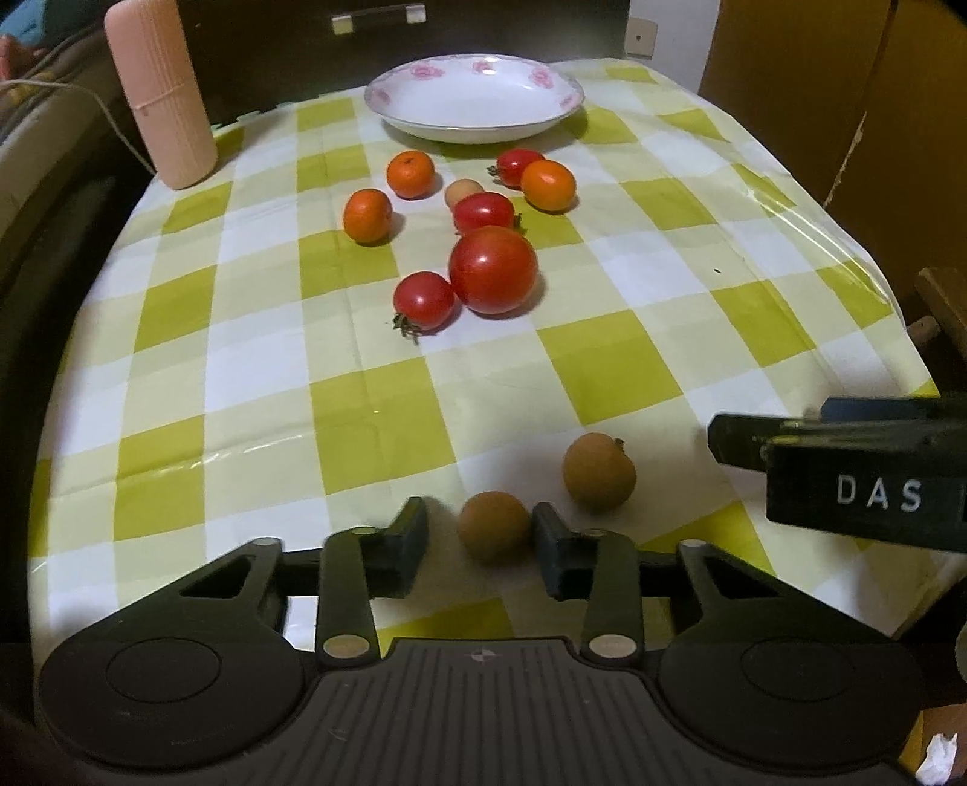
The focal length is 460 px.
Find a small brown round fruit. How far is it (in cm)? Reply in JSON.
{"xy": [599, 473], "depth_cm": 16.4}
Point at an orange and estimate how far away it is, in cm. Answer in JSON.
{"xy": [411, 173], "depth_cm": 26.0}
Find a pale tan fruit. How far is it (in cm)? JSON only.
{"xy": [458, 189], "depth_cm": 25.4}
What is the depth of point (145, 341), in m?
0.213
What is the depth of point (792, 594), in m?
0.065
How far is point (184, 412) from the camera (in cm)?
19.1
